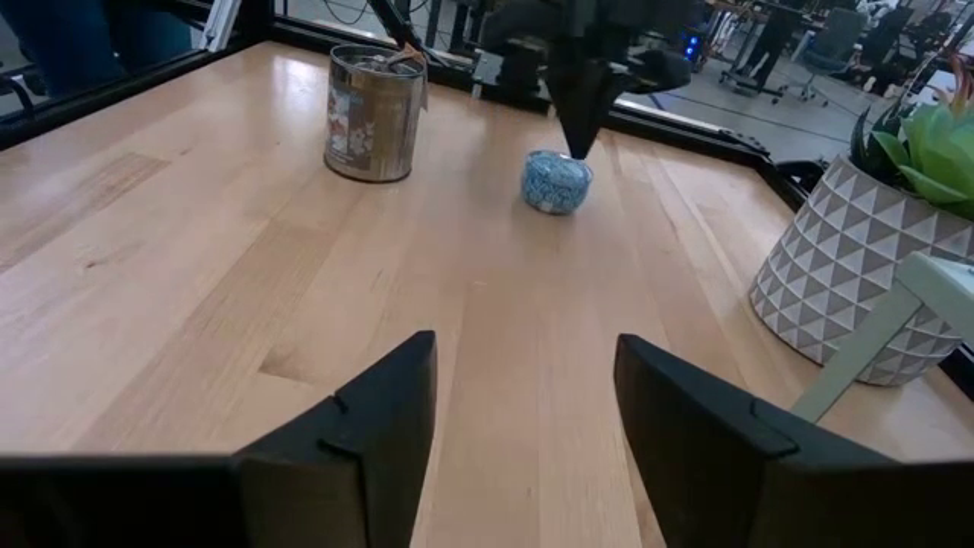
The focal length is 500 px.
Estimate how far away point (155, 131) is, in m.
0.402
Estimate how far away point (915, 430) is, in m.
0.323
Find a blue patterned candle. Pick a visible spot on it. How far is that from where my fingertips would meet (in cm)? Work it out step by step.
Where the fingertips would meet: pixel (532, 355), depth: about 10.9 cm
Blue patterned candle: pixel (556, 180), depth: about 42.6 cm
Forward = object depth - fingertip depth = 42.6 - 10.9 = 31.7 cm
Right of the fingertips: about 5.1 cm
Down from the fingertips: about -9.6 cm
Straight-line distance = sqrt(forward^2 + right^2 + down^2) = sqrt(31.7^2 + 5.1^2 + (-9.6)^2) = 33.5 cm
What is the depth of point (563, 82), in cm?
40.7
